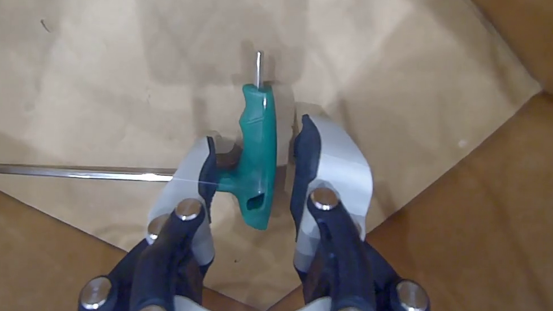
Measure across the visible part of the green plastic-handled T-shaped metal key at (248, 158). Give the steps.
Actual span: about 7.5 cm
Edge pixels: (243, 218), (259, 51)
Apparent span = sqrt((259 - 243)^2 + (218 - 51)^2) = 168 px
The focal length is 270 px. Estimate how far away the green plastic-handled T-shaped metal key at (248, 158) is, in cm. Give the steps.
Depth = focal length * actual span / apparent span = 270 * 7.5 / 168 = 12.1 cm
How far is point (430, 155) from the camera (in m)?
0.142
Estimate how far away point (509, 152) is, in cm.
12.6
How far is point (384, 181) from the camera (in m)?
0.149
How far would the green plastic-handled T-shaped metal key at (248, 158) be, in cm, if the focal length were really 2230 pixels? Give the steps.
Depth = focal length * actual span / apparent span = 2230 * 7.5 / 168 = 99.6 cm
